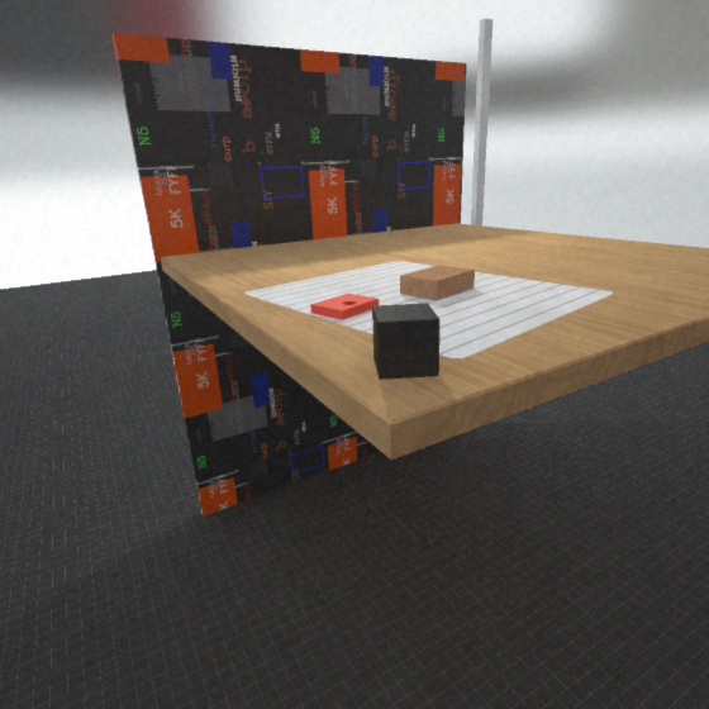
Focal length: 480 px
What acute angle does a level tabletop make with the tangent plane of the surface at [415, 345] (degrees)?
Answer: 90°.
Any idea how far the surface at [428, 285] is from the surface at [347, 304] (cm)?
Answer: 10 cm.
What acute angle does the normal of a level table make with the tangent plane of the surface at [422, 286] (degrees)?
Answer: 0°.
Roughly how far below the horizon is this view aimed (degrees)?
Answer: 21°.
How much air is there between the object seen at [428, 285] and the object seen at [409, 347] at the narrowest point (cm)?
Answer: 18 cm.
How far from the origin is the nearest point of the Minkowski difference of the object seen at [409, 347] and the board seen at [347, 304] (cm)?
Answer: 12 cm.
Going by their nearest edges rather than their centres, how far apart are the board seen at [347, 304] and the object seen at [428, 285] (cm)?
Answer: 6 cm.
